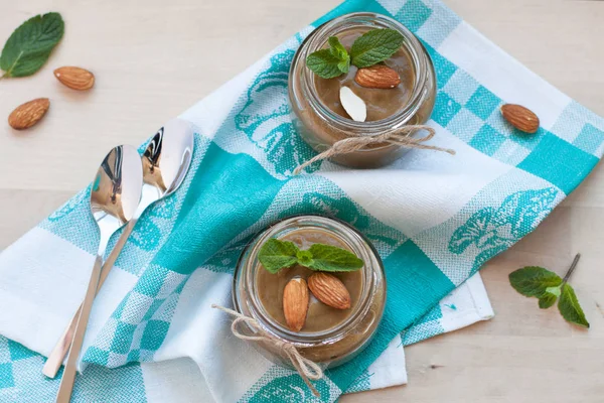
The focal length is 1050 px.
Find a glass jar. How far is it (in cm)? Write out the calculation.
Position in the image: (337, 125)
Edge pixels: (297, 129), (428, 54)
Apparent span = √((428 - 297)² + (129 - 54)²) = 151 px
Actual span ≈ 7.3 cm
Distance from the camera = focal length · actual span / apparent span = 1050 · 7.3 / 151 = 50.8 cm
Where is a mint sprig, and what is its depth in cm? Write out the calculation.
Position in the image: (307, 257)
Edge pixels: (258, 253), (363, 262)
Apparent span = √((363 - 258)² + (262 - 253)²) = 105 px
Actual span ≈ 4.9 cm
Distance from the camera = focal length · actual span / apparent span = 1050 · 4.9 / 105 = 49.0 cm
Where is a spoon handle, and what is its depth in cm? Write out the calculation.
Position in the image: (70, 327)
Edge pixels: (46, 374), (135, 219)
Apparent span = √((135 - 46)² + (374 - 219)²) = 179 px
Actual span ≈ 8.7 cm
Distance from the camera = focal length · actual span / apparent span = 1050 · 8.7 / 179 = 51.0 cm
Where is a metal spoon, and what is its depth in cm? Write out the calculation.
Position in the image: (155, 187)
Edge pixels: (46, 375), (187, 123)
Apparent span = √((187 - 46)² + (375 - 123)²) = 289 px
Actual span ≈ 14.5 cm
Distance from the camera = focal length · actual span / apparent span = 1050 · 14.5 / 289 = 52.7 cm
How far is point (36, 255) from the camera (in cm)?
52.2
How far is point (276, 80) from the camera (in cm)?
53.8
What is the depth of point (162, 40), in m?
0.555
